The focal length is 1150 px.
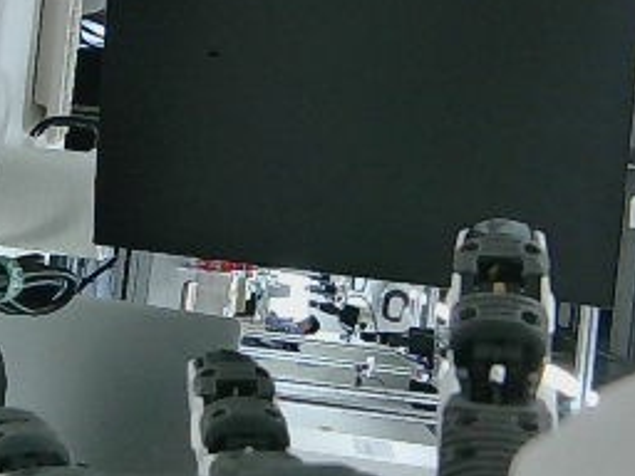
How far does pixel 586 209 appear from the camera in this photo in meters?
0.691

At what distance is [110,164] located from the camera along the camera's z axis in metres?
0.717

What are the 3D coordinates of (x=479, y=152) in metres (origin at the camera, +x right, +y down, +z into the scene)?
(0.093, -0.050, 0.688)

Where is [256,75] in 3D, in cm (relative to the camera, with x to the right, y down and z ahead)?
(-3.6, -9.8, 69.4)

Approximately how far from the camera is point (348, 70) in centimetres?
68.8

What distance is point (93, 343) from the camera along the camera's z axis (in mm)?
797

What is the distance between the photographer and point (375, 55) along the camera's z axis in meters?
0.685

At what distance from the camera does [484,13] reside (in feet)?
2.221

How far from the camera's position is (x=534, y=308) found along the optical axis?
256 millimetres

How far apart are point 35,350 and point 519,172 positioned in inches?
13.70

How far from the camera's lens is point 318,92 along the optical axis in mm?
691

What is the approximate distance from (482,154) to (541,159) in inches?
1.30

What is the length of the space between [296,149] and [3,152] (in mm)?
288

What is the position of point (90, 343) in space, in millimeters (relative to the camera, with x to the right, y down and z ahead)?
(-158, 74, 797)

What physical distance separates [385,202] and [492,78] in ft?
0.309

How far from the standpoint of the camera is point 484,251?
0.275m
